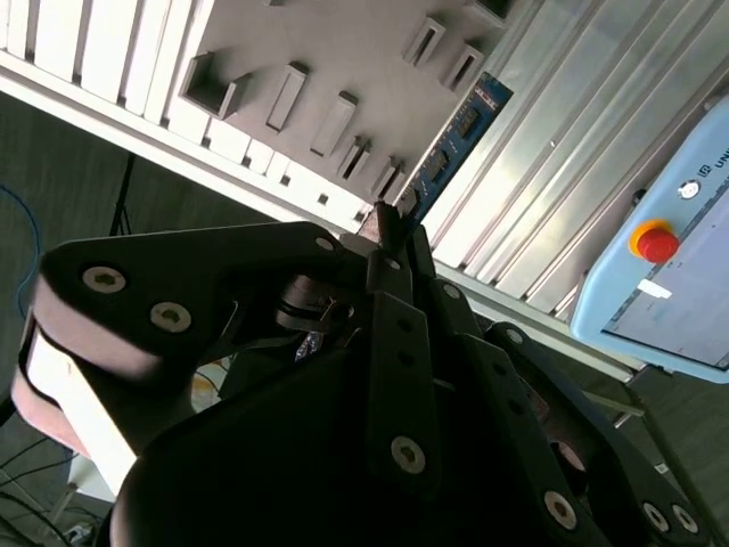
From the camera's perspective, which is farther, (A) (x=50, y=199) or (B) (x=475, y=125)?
(A) (x=50, y=199)

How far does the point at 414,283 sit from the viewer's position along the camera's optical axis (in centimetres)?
13.7

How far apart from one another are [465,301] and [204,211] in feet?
4.39

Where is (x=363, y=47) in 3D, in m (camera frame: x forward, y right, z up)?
(0.361, 0.001, 0.179)

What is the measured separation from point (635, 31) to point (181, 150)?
0.40 meters

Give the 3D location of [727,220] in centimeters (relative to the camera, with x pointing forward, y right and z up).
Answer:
(39.2, 32.0, 4.3)

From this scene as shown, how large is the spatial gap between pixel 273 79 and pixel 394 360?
1.151ft

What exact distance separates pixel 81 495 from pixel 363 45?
241.0 cm

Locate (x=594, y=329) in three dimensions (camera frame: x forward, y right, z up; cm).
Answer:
(45.1, 23.2, -6.0)

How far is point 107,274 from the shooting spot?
7.7 centimetres

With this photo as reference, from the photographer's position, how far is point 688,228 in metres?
0.39

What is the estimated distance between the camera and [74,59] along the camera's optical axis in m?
0.38

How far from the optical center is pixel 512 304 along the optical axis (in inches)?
19.26

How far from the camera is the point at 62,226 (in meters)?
1.42

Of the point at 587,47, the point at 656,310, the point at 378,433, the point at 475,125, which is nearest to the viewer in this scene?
the point at 378,433

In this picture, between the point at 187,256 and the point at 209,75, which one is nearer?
the point at 187,256

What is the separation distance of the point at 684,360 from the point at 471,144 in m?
0.48

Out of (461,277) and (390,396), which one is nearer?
(390,396)

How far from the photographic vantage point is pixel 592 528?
6.9 centimetres

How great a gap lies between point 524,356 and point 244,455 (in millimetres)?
81

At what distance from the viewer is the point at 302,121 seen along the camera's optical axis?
394 millimetres

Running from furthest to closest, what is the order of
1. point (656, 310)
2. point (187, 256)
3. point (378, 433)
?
point (656, 310), point (187, 256), point (378, 433)

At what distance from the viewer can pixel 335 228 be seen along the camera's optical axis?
0.45 meters
